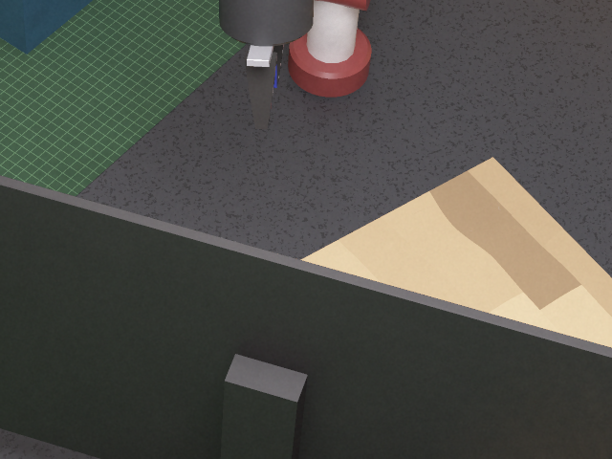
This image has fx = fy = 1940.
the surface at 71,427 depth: 5.1 ft
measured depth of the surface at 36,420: 5.2 ft
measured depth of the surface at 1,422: 5.2 ft
